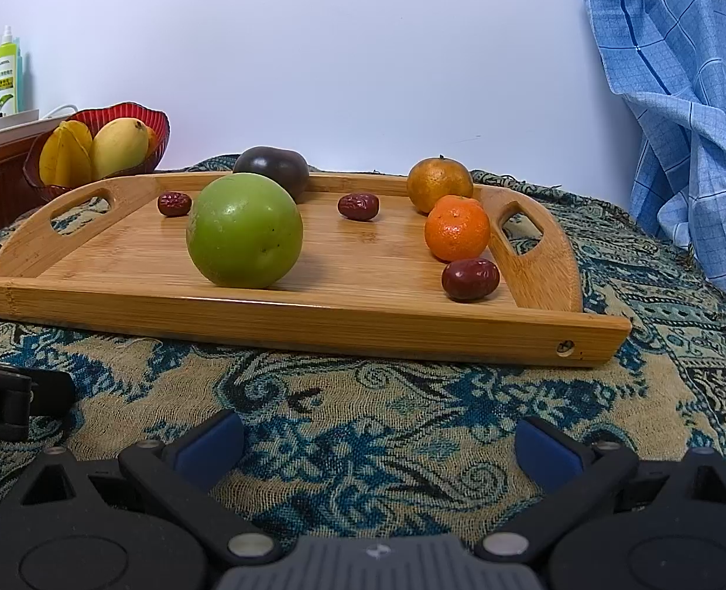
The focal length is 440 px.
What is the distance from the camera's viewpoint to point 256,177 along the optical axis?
0.669ft

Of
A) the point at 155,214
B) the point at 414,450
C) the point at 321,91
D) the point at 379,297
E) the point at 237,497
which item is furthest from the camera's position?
the point at 321,91

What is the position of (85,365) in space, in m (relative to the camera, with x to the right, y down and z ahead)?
(-0.133, 0.032, 0.176)

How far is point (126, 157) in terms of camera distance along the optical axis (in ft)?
1.515

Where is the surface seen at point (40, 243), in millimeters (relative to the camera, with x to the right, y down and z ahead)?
(-229, -39, 247)

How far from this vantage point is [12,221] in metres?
0.481

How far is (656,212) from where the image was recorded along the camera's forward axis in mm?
607

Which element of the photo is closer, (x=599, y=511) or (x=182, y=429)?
(x=599, y=511)

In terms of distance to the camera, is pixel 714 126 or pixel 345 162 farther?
pixel 345 162

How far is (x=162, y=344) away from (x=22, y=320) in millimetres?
103

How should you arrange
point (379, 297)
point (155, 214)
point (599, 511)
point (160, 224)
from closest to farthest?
point (599, 511) → point (379, 297) → point (160, 224) → point (155, 214)

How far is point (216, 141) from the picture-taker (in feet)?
2.272

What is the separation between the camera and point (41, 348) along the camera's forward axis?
7.18 inches

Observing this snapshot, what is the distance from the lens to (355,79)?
0.640 metres

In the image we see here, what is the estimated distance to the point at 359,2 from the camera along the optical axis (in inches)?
22.91

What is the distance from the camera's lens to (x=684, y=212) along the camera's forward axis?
51.6 centimetres

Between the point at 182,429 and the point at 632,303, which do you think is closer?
the point at 182,429

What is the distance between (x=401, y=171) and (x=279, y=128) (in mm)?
216

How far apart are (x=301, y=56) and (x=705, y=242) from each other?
656 mm

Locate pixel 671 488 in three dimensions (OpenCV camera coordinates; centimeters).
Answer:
(5.5, 3.4, 5.8)

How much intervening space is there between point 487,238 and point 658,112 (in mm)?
453

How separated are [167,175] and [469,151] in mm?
475

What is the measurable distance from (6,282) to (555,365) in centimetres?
29.2
